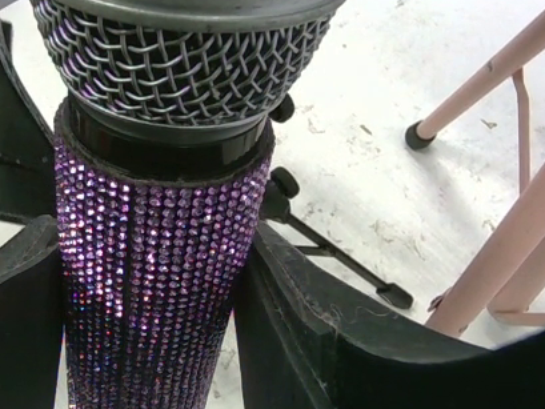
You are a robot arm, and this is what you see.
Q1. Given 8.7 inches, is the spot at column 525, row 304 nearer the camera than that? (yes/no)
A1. no

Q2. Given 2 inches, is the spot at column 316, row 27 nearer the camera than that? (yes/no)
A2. no

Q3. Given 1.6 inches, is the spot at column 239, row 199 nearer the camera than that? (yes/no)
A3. no

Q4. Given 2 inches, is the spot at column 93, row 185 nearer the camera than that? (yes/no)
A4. no

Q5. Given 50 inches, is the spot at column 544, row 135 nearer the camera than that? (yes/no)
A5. yes

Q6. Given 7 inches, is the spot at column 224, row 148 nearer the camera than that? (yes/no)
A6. yes

